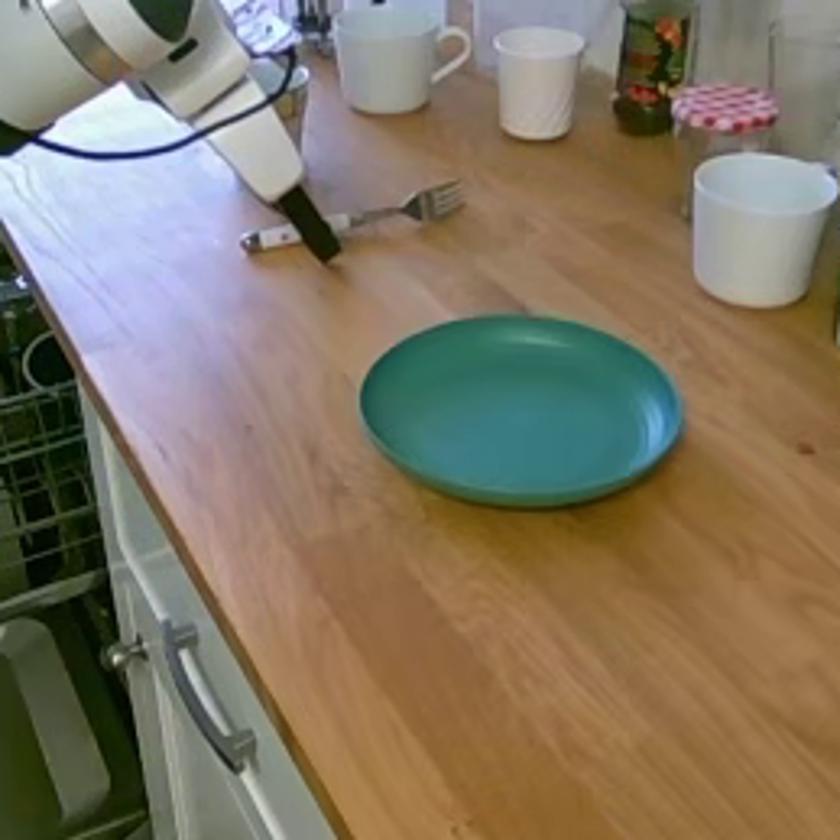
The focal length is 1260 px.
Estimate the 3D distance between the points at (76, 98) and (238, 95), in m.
0.112
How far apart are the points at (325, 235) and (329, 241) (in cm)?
0.7
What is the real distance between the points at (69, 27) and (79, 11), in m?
0.011
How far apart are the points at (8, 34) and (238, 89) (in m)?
0.156
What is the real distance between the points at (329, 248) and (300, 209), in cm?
4.8
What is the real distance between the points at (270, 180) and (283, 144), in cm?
2.5
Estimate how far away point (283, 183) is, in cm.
84.3
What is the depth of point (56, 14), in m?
0.705
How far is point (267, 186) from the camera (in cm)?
83.9
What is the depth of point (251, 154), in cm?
82.5
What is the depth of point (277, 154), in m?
0.831
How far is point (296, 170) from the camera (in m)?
0.842
